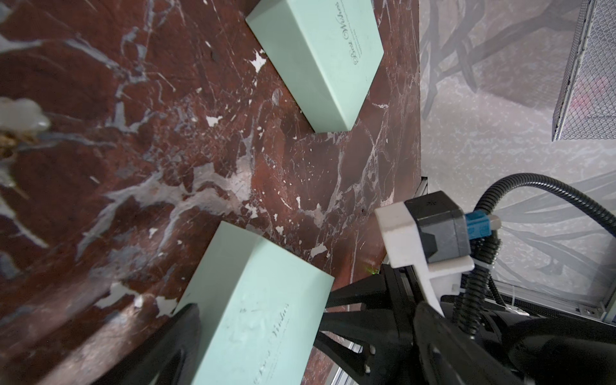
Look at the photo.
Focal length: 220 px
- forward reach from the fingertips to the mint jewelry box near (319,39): 3.7 in
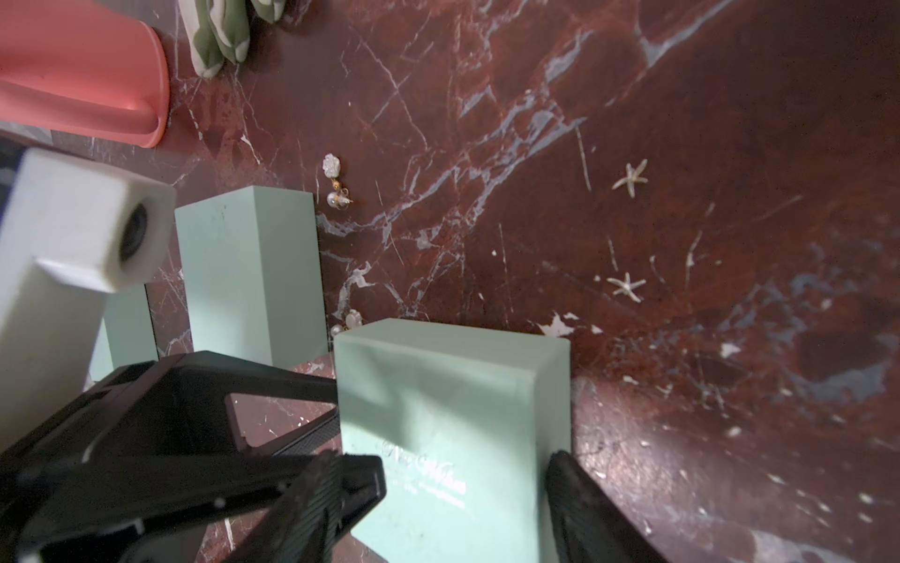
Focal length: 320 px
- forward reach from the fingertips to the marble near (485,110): 3.3 in
